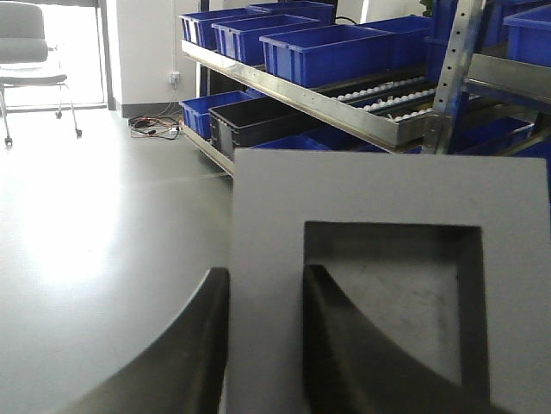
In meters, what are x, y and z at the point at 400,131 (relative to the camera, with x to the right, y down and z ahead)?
(0.417, -0.173, 1.310)

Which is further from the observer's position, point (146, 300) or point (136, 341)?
point (146, 300)

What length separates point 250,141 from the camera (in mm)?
2188

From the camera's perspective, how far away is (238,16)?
2503 mm

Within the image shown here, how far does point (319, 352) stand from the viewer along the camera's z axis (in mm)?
90

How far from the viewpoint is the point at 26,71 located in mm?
3042

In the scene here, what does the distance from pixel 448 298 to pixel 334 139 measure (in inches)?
85.55

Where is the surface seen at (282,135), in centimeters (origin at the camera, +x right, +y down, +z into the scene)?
(9.5, -27.8, 226.7)

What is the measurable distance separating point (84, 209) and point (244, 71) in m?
1.088

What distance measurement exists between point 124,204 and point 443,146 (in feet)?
5.384

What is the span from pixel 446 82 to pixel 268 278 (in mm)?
1321

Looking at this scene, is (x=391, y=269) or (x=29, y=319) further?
(x=29, y=319)

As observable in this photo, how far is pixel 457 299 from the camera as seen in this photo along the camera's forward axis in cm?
12.2

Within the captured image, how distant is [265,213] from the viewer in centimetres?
11.0

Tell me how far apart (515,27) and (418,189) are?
1172 millimetres

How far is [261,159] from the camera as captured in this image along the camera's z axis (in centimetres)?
11.0

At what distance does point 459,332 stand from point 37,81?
3342 millimetres

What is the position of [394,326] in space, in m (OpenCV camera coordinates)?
(0.041, 0.044, 0.137)

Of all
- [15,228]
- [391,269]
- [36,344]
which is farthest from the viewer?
[15,228]

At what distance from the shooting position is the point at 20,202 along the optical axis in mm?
2223

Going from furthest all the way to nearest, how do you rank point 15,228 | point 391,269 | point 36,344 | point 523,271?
point 15,228, point 36,344, point 391,269, point 523,271

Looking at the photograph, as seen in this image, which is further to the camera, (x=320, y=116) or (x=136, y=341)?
(x=320, y=116)

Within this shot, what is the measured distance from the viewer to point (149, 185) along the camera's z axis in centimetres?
251.3
